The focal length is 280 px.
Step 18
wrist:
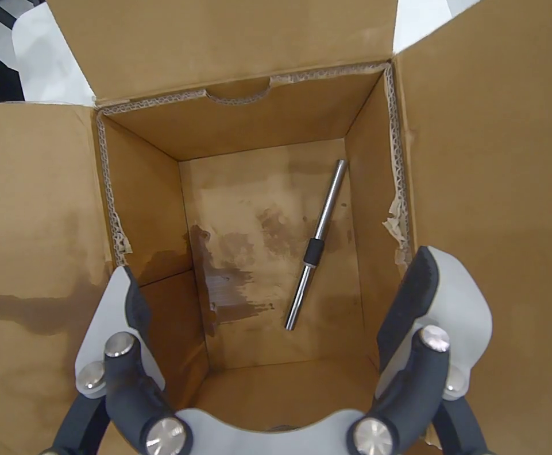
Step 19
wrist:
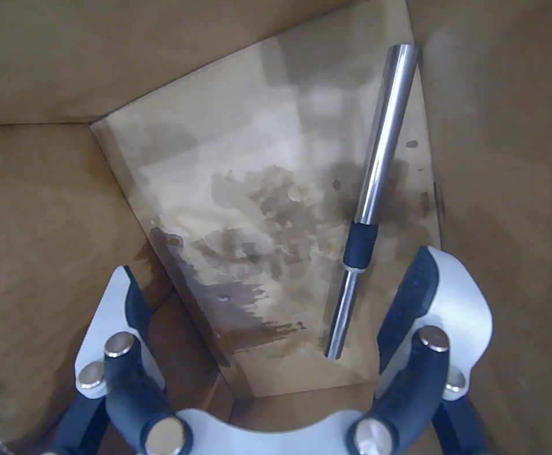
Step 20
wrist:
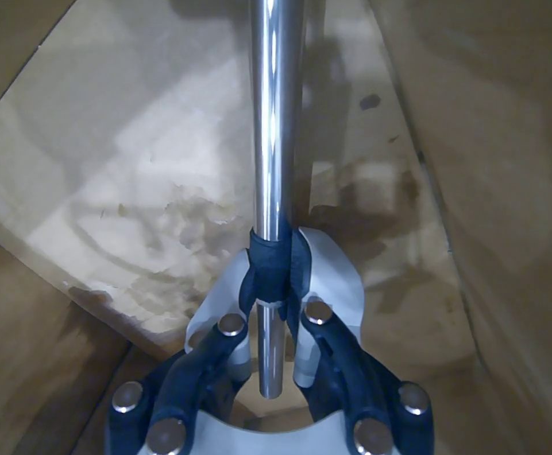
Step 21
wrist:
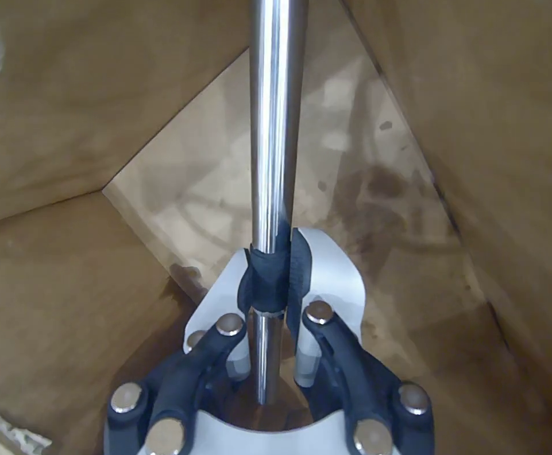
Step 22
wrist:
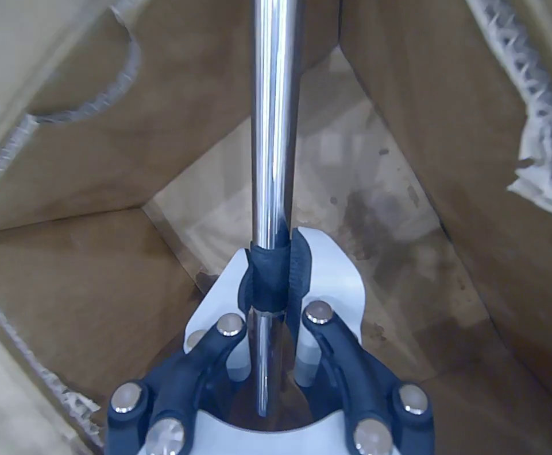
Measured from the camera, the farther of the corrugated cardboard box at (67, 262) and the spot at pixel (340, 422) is the corrugated cardboard box at (67, 262).
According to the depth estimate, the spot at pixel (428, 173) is 7.4 in from the camera.
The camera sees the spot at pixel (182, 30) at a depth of 4.4 in.
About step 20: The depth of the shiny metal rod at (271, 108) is 3.5 in.
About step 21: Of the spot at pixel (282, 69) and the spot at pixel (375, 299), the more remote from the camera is the spot at pixel (375, 299).
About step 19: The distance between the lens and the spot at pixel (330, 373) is 10.1 in.
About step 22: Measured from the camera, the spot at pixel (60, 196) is 6.5 in away.
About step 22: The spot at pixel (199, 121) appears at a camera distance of 7.4 in.
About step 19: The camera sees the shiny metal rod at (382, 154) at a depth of 6.6 in.
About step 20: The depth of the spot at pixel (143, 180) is 5.1 in.
